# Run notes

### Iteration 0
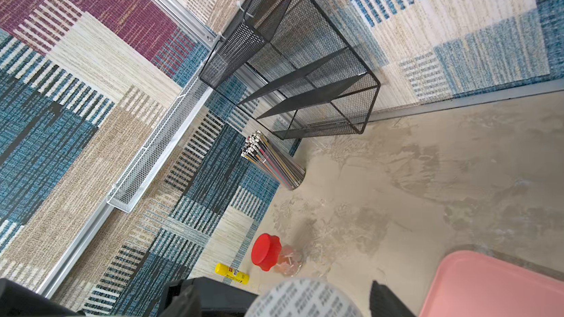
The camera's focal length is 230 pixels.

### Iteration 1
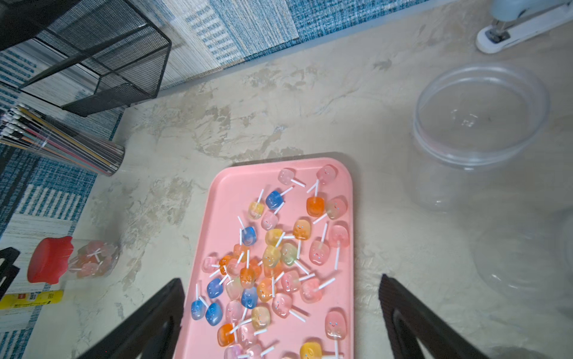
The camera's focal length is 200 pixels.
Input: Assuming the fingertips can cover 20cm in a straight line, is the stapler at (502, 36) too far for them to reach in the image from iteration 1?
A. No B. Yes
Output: B
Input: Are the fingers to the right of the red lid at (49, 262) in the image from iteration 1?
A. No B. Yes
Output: B
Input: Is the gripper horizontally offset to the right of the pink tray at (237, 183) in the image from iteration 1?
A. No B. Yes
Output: B
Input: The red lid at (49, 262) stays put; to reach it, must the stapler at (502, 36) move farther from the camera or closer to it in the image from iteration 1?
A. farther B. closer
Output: A
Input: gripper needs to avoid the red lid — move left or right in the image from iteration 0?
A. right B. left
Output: A
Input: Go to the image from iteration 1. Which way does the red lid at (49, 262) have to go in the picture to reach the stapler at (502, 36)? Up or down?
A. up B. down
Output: A
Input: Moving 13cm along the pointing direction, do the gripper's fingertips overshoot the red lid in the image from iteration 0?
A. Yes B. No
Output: B
